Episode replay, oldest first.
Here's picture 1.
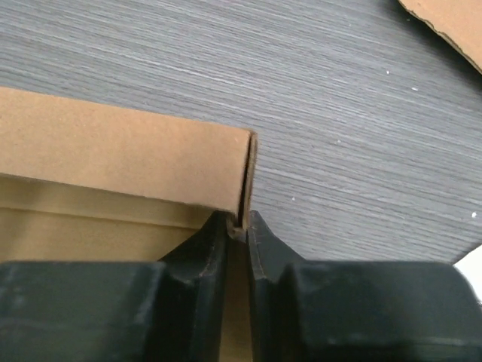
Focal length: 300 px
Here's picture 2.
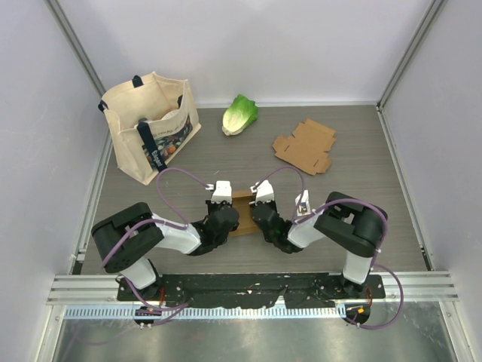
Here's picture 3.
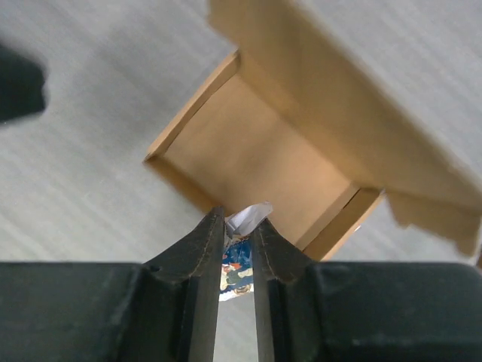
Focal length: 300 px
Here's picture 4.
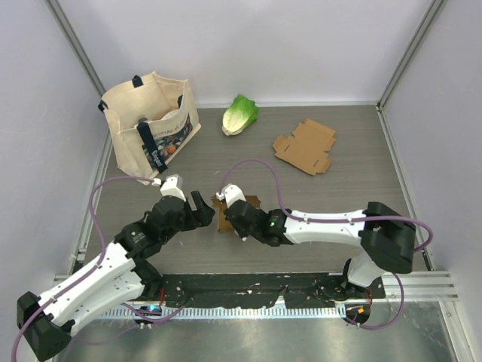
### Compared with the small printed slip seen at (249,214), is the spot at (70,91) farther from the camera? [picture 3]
yes

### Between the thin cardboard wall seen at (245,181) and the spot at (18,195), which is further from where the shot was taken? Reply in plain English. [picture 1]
The spot at (18,195), it's more distant.

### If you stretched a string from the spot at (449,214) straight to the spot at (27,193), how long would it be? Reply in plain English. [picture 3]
Around 24.9 cm, point to point.

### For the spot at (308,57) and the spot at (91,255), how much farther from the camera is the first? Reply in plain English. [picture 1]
Roughly 5.9 cm farther from the camera.

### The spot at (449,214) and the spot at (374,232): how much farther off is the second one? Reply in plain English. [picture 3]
Roughly 9.2 cm farther from the camera.

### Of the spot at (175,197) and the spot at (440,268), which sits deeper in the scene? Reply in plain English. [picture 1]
the spot at (175,197)

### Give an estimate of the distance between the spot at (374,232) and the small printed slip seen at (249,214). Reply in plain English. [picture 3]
12.8 cm or so.

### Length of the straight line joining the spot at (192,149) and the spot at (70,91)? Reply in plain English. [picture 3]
That's roughly 9.1 cm.

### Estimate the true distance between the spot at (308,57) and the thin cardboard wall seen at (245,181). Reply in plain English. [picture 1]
About 13.5 cm, straight-line.

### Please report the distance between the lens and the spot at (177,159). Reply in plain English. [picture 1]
About 9.6 cm.

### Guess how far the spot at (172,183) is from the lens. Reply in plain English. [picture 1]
Depth: 9.4 cm.

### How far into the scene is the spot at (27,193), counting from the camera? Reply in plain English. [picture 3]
I'd estimate 20.3 cm.

